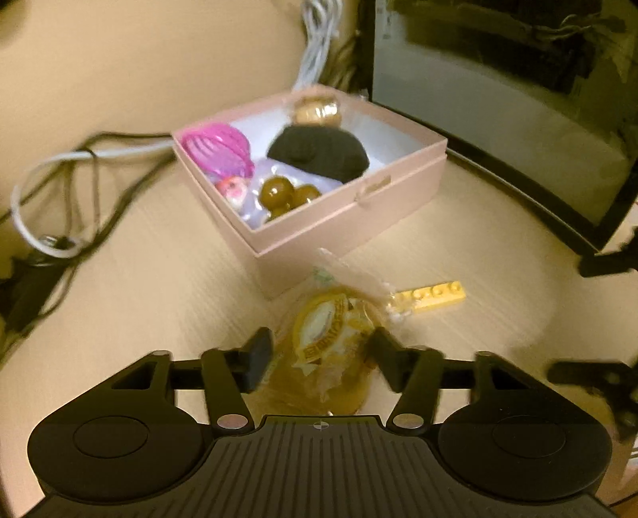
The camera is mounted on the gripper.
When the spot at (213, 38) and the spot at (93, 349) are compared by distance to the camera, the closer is the spot at (93, 349).
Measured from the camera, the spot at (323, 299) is 154 millimeters away.
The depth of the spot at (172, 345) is 193 millimeters.
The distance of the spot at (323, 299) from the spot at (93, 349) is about 195 millimeters.
